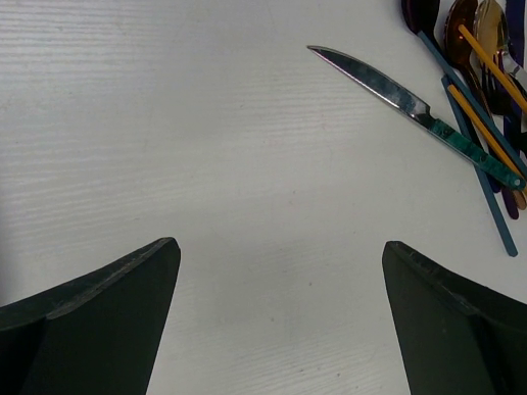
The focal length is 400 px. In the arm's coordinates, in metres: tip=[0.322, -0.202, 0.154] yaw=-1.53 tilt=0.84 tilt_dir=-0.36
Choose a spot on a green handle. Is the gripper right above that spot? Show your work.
Green handle: pixel (471, 149)
Where the gripper would land: (210, 203)
Offset right in the image ≈ 0.213 m
Offset up in the image ≈ 0.038 m
Image right, in the arm's axes = (cos(yaw), sin(yaw)) = (cos(-1.53), sin(-1.53)) = (0.041, -0.999)
Image up, in the arm's axes = (-sin(yaw), cos(yaw)) = (0.999, 0.041)
Move = offset right * image right + offset up * image up = 0.213 * (0.041, -0.999) + 0.038 * (0.999, 0.041) = (0.047, -0.211) m
Target = tip + move = (0.322, -0.202) + (0.047, -0.211) = (0.369, -0.413) m
Distance to move = sqrt(0.047^2 + (-0.211)^2) = 0.216 m
Lined up (within 0.02 m)? 0.216 >= 0.02, so no
